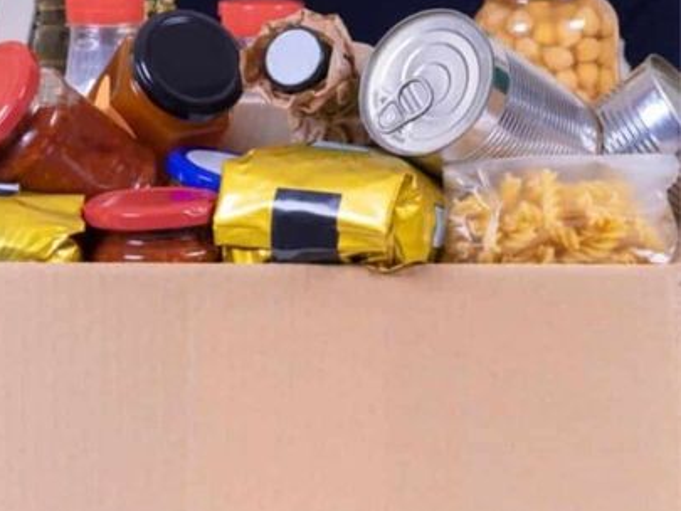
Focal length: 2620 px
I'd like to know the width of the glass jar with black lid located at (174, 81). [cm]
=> Around 6.5 centimeters across.
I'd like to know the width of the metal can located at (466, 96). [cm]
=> Around 6.7 centimeters across.
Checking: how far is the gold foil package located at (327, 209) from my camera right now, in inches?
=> Close to 46.0 inches.
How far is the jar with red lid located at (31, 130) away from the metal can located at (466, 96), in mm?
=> It comes to 205 millimeters.
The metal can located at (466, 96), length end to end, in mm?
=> Approximately 113 millimeters.
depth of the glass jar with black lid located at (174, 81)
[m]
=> Close to 1.245 meters.
